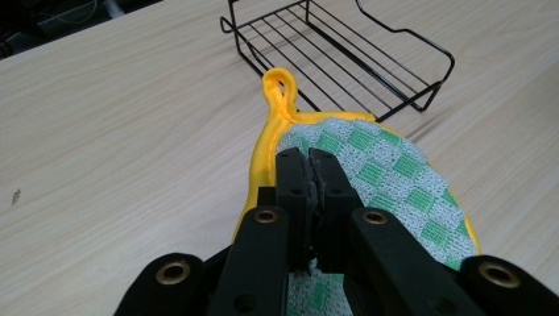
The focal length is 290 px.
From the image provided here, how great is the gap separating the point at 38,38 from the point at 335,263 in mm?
1952

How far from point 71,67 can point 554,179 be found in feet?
1.727

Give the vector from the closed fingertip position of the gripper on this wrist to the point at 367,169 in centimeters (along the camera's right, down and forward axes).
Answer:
(3.2, -0.2, 2.3)

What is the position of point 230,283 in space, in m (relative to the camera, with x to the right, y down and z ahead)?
(-0.009, 0.023, 0.053)

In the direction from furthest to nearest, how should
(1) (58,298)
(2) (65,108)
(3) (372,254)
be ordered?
(2) (65,108) → (1) (58,298) → (3) (372,254)

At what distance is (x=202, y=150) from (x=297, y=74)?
14.2 centimetres

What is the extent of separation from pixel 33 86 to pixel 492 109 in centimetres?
51.4

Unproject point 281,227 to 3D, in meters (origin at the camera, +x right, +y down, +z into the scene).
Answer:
(0.000, 0.017, 0.069)

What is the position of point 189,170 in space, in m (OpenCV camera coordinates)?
(-0.084, 0.011, 0.267)

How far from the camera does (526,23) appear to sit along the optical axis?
0.371 metres

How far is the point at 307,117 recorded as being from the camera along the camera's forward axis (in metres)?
0.155

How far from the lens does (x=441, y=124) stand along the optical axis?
0.943 ft

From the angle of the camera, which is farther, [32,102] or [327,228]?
[32,102]

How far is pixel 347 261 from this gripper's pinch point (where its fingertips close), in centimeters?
4.1

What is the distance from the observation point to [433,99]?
279mm

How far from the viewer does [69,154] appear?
28.0 centimetres

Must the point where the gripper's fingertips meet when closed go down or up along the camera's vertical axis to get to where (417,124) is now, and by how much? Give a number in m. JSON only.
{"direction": "up", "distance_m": 0.042}

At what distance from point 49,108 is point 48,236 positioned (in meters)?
0.156

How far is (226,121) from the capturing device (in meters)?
0.297

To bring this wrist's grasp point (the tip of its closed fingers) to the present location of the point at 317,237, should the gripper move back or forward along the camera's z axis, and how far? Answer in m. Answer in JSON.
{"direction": "back", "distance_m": 0.028}

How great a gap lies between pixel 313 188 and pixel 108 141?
0.269 m

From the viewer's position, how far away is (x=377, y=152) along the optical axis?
0.457 feet

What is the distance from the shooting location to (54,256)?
0.748 ft

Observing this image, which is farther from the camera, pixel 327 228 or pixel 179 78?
pixel 179 78

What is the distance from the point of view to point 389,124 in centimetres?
28.8

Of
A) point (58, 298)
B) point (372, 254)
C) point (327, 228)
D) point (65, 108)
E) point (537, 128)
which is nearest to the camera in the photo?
point (372, 254)

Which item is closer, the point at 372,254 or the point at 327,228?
the point at 372,254
